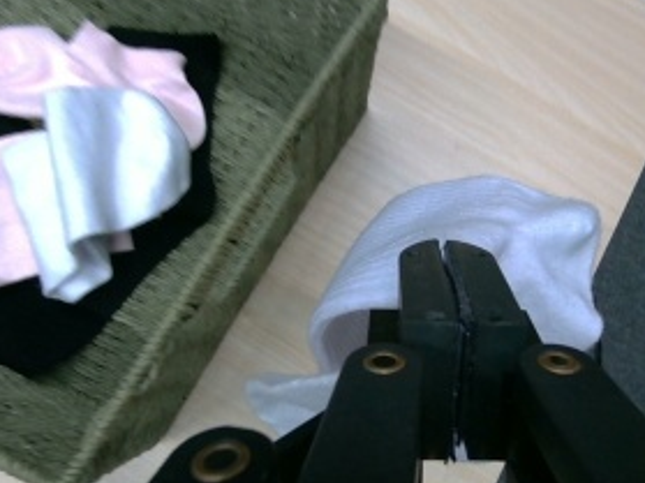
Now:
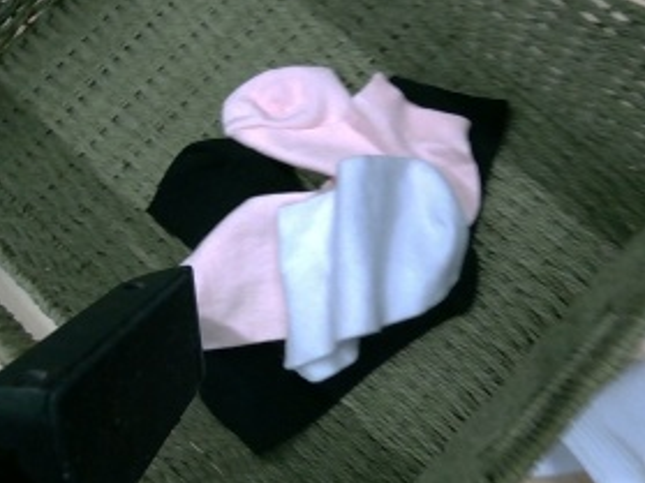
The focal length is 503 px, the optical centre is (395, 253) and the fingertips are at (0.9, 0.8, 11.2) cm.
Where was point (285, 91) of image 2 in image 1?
[4, 51]
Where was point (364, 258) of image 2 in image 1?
[81, 172]
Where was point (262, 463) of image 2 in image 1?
[40, 387]
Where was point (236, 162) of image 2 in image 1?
out of view
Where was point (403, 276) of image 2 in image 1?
[128, 186]
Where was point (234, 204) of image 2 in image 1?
out of view
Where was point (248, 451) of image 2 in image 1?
[20, 378]
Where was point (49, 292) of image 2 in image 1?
out of view
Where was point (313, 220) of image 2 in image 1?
[37, 155]
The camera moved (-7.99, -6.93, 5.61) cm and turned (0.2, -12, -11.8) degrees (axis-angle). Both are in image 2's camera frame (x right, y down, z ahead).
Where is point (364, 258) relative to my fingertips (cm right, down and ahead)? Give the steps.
Same point in image 1: (81, 172)
Lens distortion: small
With the camera's turn undone = (81, 172) rotated by (-0.2, 12, 11.8) degrees = (232, 135)
Shift in x = 232 - 364 = -132 px
Pixels from centre = 232 - 395 = -163 px
Depth = (focal length × move right - pixels from centre × move ahead) / shift = (503 × (-7.99) - (-163) × 5.61) / (-132) = (-4018.97 - (-914.43)) / (-132) = -3104.54 / (-132) = 23.5 cm
Right of the camera = (x - centre x) × depth / focal length = (364 - 395) × 23.5 / 503 = -1.4 cm
Down from the camera = (y - centre y) × depth / focal length = (258 - 253) × 23.5 / 503 = 0.2 cm
Offset = (right, down, depth) - fingertips = (-1.4, 0.2, 23.5) - (0.9, 0.8, 11.2) = (-2.3, -0.6, 12.3) cm
Between the fingers? no
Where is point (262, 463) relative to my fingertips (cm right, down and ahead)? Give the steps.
Same point in image 1: (40, 387)
Lens distortion: small
With the camera's turn undone = (40, 387) rotated by (-0.2, 12, 11.8) degrees = (162, 317)
Shift in y = 317 - 463 = -146 px
Pixels from centre = 317 - 253 = 64 px
Depth = (focal length × move down - pixels from centre × move ahead) / shift = (503 × (-6.93) - 64 × 5.61) / (-146) = (-3485.79 - 359.04) / (-146) = -3844.83 / (-146) = 26.3 cm
Right of the camera = (x - centre x) × depth / focal length = (262 - 395) × 26.3 / 503 = -7.0 cm
Down from the camera = (y - centre y) × depth / focal length = (463 - 253) × 26.3 / 503 = 11.0 cm
Offset = (right, down, depth) - fingertips = (-7.0, 11.0, 26.3) - (0.9, 0.8, 11.2) = (-7.9, 10.2, 15.1) cm
Between the fingers? no
